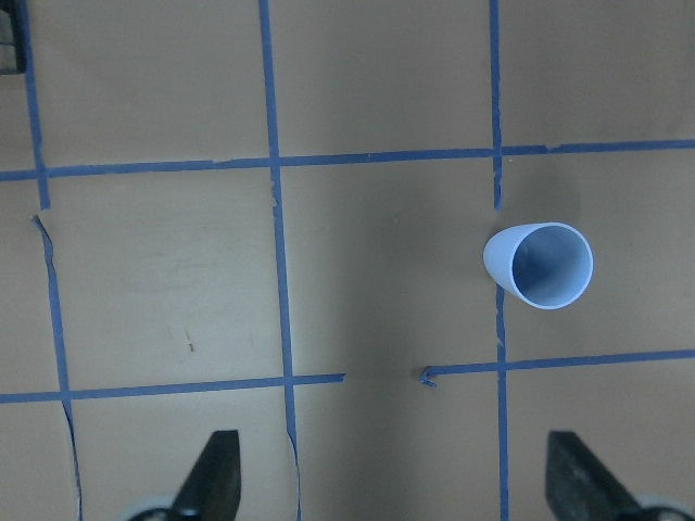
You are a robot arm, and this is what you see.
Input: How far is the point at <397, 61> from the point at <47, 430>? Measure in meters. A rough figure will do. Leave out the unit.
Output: 0.55
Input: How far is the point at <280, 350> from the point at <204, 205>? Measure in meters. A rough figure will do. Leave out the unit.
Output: 0.18
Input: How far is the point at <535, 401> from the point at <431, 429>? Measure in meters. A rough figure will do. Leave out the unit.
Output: 0.12
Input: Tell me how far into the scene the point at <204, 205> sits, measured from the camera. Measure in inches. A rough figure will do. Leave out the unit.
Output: 21
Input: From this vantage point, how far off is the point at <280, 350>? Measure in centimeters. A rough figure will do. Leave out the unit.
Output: 55
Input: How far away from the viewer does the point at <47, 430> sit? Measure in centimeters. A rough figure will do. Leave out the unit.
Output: 54
